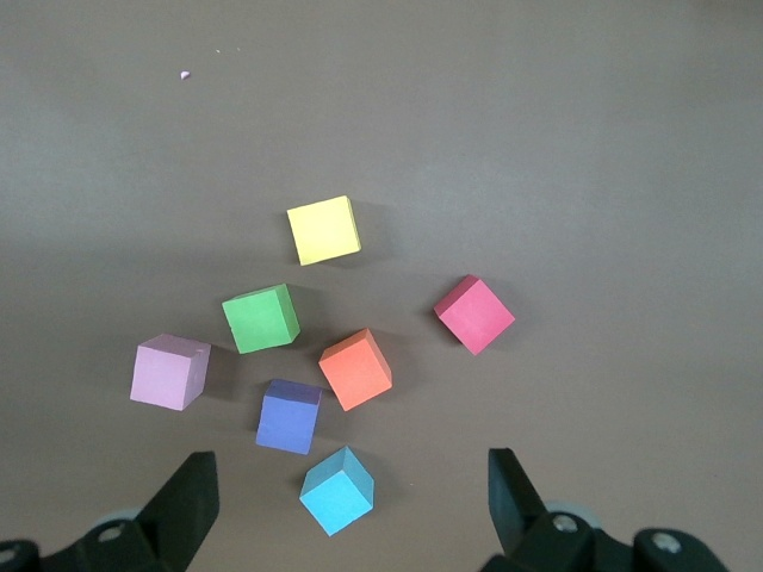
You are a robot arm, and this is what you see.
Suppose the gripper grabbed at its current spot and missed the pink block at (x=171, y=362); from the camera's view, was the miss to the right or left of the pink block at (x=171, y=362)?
right
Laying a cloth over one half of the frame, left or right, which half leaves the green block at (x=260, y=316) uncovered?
right
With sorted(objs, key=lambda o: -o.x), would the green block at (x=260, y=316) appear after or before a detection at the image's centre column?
after
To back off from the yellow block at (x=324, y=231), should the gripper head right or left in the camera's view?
right
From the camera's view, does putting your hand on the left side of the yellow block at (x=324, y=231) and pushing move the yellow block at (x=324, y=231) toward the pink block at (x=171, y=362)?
no
